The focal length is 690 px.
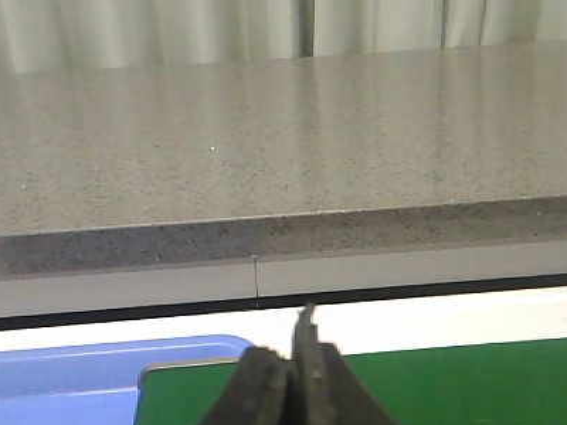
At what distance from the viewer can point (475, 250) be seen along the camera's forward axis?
24.64 inches

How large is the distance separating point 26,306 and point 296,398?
1.888 ft

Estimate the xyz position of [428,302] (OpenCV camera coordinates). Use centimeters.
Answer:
(13.3, 8.3, 63.4)

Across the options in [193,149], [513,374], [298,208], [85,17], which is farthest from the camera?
[85,17]

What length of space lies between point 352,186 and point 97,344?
26.8 cm

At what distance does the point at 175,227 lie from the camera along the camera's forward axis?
59.7cm

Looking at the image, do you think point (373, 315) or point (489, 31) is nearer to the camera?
point (373, 315)

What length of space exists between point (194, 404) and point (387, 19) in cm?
88.6

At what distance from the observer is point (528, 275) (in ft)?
2.11

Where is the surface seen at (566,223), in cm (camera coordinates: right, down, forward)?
(24.8, 0.9, 61.1)

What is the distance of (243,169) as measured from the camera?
708 millimetres

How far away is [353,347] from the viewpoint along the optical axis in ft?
1.90

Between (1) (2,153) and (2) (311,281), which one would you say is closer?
(2) (311,281)

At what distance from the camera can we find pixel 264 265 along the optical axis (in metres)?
0.62

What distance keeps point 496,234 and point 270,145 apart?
275 mm

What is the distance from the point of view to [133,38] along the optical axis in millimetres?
1149

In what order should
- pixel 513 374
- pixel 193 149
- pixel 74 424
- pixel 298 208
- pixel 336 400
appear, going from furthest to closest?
1. pixel 193 149
2. pixel 298 208
3. pixel 74 424
4. pixel 513 374
5. pixel 336 400

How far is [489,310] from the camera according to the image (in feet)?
2.02

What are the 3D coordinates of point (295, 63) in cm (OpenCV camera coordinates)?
(2.0, -24.4, 114.4)

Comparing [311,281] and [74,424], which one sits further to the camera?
[311,281]

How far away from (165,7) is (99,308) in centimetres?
66.2

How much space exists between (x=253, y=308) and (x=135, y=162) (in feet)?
0.70

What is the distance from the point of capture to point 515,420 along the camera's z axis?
39.1cm
